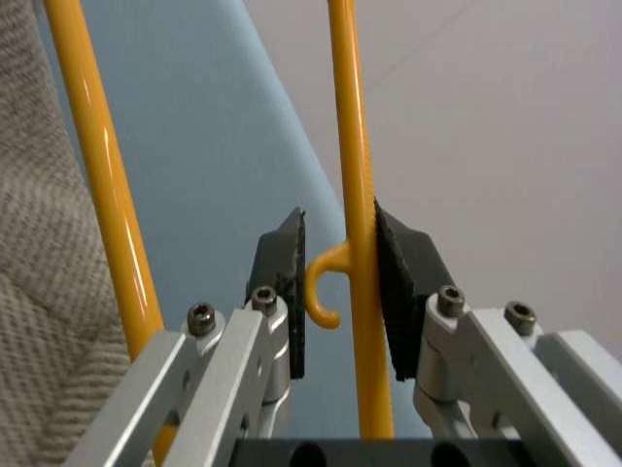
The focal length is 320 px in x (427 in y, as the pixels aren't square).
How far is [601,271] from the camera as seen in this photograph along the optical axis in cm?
63.6

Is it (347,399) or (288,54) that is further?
(288,54)

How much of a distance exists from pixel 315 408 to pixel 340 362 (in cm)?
6.9

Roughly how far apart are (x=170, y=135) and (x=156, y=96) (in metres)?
0.060

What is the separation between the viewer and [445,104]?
26.49 inches

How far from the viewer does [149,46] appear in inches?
22.20

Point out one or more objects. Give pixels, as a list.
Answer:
- hanger (352,126)

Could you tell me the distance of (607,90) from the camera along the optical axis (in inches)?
25.46

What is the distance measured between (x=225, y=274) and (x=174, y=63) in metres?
0.300

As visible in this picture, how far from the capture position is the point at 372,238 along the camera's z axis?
13.1 cm

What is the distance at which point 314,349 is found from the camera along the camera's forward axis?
51.6 cm

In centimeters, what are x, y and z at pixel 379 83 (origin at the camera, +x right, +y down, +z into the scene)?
(15.3, -25.0, 68.5)

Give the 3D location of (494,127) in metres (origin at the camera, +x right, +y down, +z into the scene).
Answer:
(0.392, -0.172, 0.663)

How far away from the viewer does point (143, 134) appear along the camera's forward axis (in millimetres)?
549

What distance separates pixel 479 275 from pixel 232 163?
0.523 m

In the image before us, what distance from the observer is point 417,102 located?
0.678 metres

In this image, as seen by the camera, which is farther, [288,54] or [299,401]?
[288,54]
